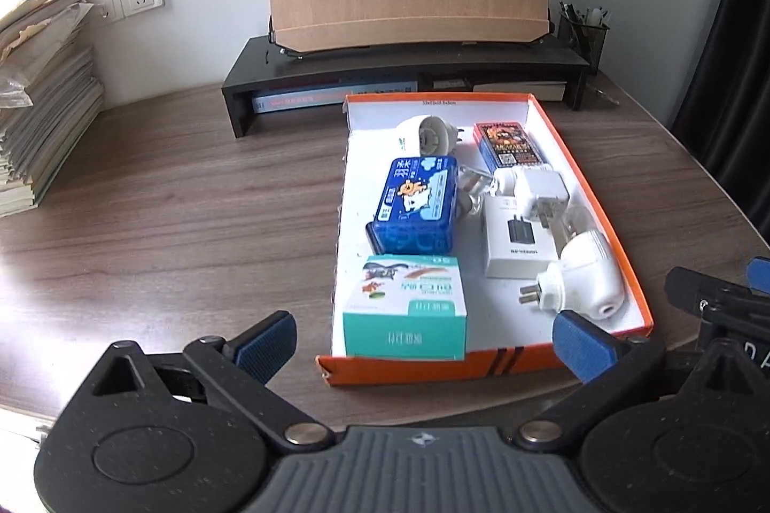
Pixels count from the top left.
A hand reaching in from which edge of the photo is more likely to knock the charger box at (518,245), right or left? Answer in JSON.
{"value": "right"}
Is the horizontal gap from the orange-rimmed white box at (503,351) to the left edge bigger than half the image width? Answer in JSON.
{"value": "yes"}
